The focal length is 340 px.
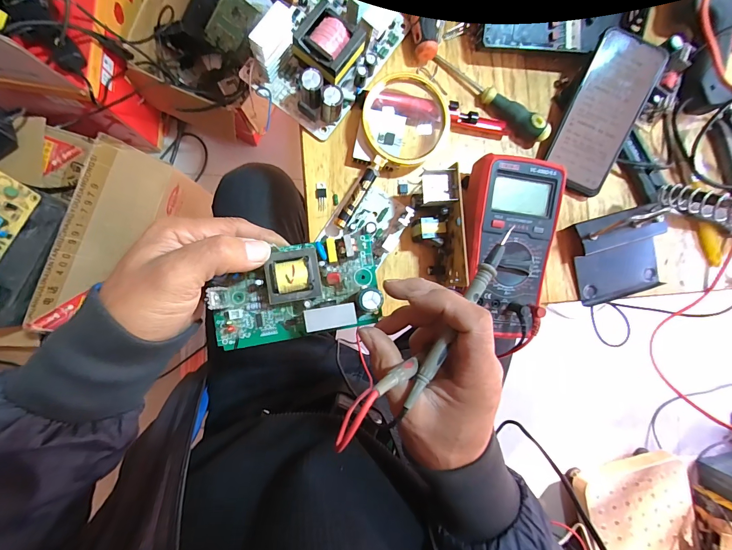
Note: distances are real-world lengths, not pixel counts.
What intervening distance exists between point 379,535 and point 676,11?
2.054 feet

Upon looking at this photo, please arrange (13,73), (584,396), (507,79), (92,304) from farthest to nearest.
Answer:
(584,396)
(13,73)
(507,79)
(92,304)

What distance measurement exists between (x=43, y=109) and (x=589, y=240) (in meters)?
1.017

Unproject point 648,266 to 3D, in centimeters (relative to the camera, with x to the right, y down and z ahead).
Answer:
(33.8, -1.0, 41.0)

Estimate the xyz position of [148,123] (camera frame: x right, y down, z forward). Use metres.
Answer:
(-0.501, -0.348, 0.787)

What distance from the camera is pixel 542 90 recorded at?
0.399 m

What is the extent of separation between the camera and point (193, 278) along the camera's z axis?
0.665 feet

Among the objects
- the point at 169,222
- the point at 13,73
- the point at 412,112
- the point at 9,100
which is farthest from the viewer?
the point at 9,100

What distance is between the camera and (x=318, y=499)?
22.8cm

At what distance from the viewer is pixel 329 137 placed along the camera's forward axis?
0.368 m

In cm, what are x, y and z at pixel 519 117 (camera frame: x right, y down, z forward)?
(16.7, -17.1, 37.2)

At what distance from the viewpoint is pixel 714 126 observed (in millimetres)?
411

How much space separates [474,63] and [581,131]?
0.141 m

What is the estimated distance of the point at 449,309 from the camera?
213mm

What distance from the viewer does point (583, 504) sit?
92.8 centimetres

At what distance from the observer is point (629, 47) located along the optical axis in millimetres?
356

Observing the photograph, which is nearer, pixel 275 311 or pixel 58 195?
pixel 275 311

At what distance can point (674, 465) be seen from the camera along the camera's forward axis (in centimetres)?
93.7

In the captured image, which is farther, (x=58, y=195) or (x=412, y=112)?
(x=58, y=195)

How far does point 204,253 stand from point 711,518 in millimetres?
1505

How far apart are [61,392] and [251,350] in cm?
26.0

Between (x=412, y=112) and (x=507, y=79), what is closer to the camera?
(x=412, y=112)

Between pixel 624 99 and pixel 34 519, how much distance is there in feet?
1.982
